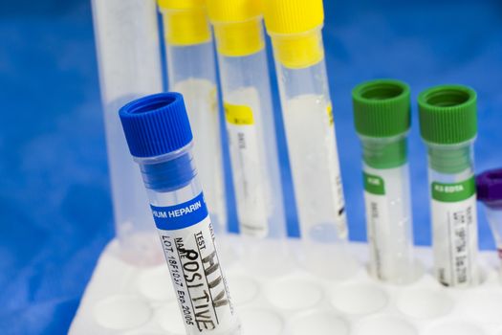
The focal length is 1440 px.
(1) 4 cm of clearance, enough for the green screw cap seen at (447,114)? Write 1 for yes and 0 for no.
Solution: 1
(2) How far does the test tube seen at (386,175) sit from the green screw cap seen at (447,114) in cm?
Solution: 2.6 cm
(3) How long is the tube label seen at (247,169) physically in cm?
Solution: 3.7 cm
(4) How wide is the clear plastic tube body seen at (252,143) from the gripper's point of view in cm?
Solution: 1.3 cm
